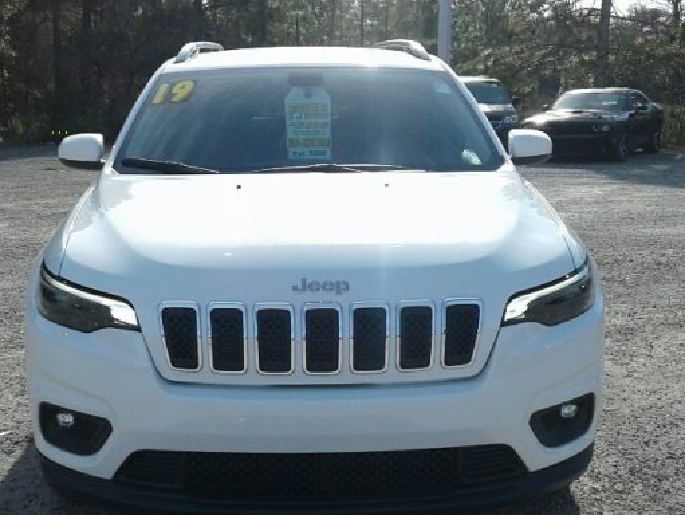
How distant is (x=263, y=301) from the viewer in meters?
2.83

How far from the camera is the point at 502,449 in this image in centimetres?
290

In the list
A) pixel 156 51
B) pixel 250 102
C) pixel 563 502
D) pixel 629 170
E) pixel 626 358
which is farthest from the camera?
pixel 156 51

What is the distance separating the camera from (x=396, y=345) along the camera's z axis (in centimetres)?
283

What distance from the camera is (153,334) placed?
2.86 m

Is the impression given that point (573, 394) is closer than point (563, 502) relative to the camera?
Yes

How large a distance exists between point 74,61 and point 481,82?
1922 cm

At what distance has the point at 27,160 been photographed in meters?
22.5

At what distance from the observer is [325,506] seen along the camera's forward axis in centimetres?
279

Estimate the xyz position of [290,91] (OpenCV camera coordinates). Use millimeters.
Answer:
(-245, -774, 4448)

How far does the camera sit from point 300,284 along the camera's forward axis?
9.40 feet

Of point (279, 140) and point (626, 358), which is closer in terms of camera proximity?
point (279, 140)

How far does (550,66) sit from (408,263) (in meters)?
28.8

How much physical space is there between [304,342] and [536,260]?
33.2 inches

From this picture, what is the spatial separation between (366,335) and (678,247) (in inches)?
299

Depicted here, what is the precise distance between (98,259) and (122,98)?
33.9 meters

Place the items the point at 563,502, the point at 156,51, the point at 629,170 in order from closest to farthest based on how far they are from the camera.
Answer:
1. the point at 563,502
2. the point at 629,170
3. the point at 156,51

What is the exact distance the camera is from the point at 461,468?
2869mm

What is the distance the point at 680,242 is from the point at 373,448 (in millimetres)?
8049

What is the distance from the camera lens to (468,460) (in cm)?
288

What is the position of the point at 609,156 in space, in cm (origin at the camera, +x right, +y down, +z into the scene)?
(581, -221, 2090)

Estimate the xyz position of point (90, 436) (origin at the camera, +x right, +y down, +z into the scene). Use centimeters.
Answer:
(-78, 55, 292)

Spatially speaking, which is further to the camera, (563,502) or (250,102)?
(250,102)
